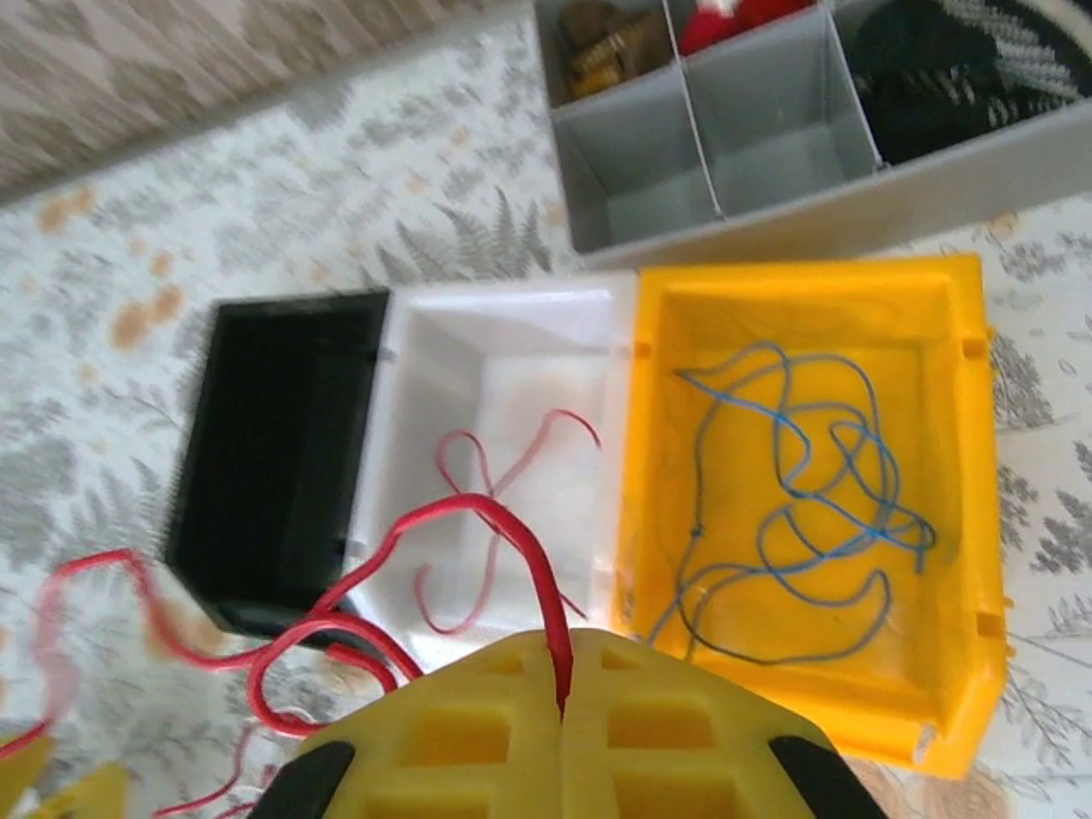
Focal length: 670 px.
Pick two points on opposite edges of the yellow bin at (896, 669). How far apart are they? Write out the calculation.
True span: about 12.1 cm
Edge pixels: (622, 529), (997, 515)
Span in pixels = sqrt((997 - 622)^2 + (529 - 515)^2) = 375 px
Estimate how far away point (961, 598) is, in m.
0.21
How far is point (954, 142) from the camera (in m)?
0.24
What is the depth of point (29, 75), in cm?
52.4
